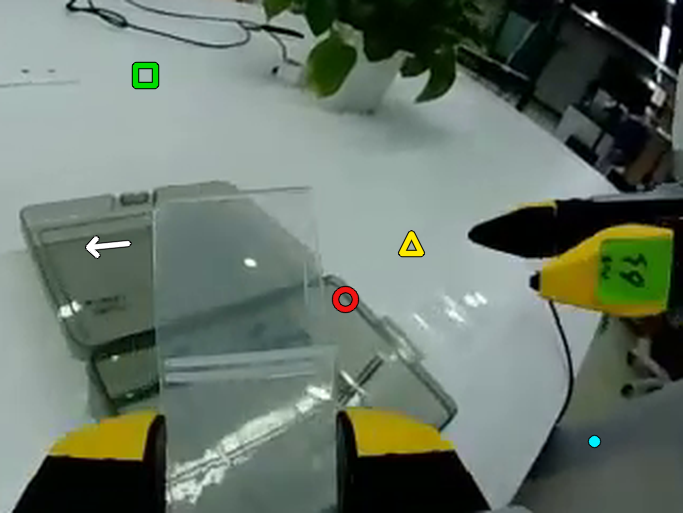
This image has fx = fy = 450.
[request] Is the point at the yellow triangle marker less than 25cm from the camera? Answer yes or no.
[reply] no
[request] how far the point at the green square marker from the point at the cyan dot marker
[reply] 61.1cm
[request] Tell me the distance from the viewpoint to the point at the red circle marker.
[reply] 27.1cm
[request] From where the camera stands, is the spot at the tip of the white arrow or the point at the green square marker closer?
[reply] the spot at the tip of the white arrow
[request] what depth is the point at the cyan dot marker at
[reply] 28.7cm
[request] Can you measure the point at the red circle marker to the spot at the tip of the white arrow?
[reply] 15.5cm
